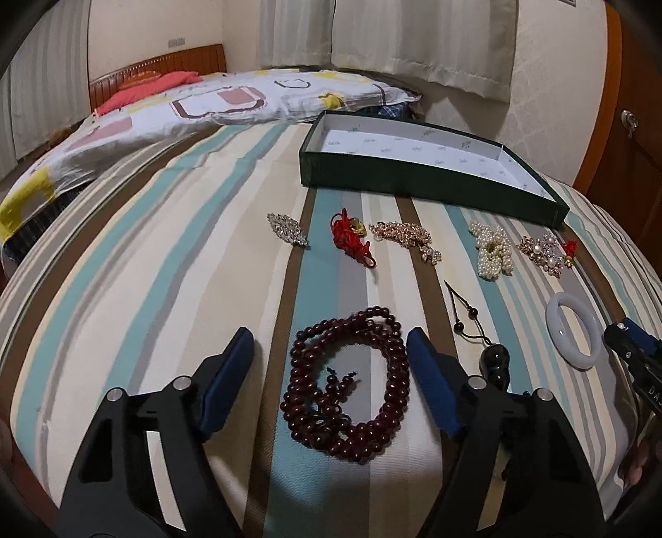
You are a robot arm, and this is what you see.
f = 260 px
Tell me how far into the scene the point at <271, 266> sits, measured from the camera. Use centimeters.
15.8 centimeters.

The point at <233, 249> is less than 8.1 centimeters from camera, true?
No.

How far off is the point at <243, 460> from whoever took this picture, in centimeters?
7.9 centimeters.

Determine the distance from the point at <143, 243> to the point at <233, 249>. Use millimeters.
86 millimeters.

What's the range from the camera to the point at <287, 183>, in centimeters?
23.7 centimeters.

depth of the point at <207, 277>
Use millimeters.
147 millimeters.

